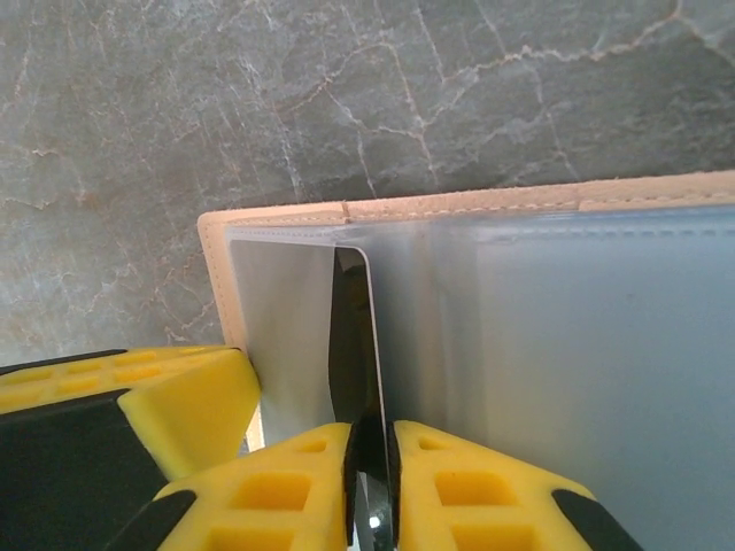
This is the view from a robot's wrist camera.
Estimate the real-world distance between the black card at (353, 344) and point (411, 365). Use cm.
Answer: 1.3cm
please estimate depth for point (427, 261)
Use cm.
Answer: 8.6cm
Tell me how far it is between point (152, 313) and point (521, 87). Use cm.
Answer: 14.7cm
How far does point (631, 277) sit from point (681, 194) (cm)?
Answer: 1.3cm
